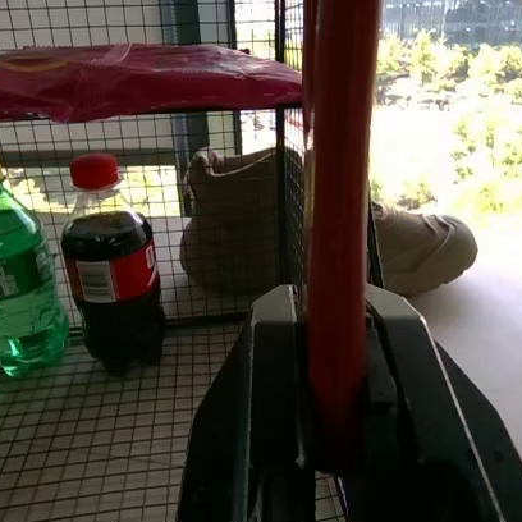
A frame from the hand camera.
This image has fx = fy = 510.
how wide would u say the red cap at (92,172) is
Reply in plain English.
To fit around the red cap at (92,172), the fingers should spread 2.8 cm.

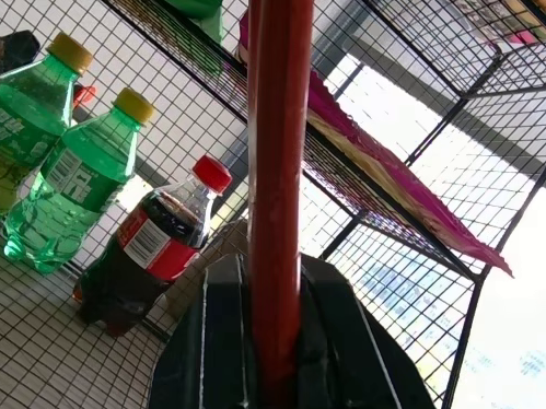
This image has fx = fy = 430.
how wide would u say the bottle at (89,164) is
Reply in plain English.
To fit around the bottle at (89,164), the fingers should spread 5.5 cm.

